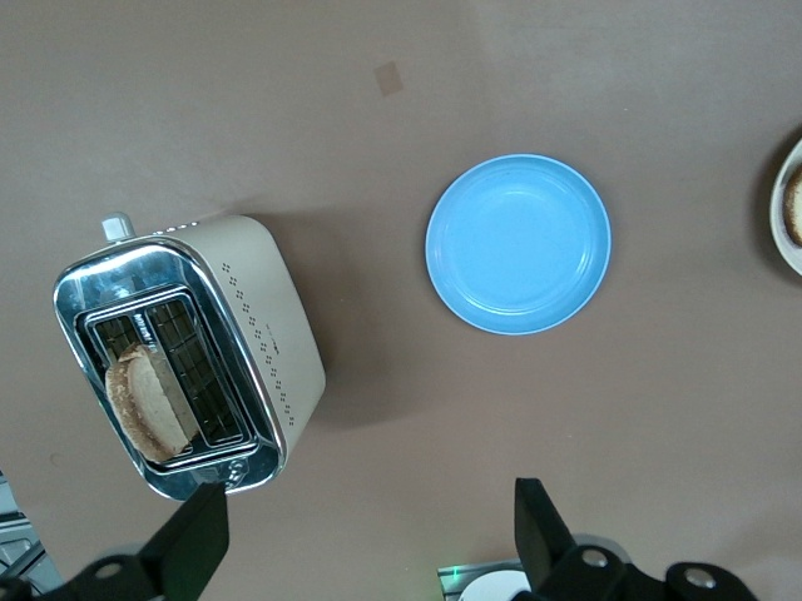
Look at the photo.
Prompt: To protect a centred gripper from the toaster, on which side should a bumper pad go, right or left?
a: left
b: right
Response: a

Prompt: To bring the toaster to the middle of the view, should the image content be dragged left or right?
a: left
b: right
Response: b

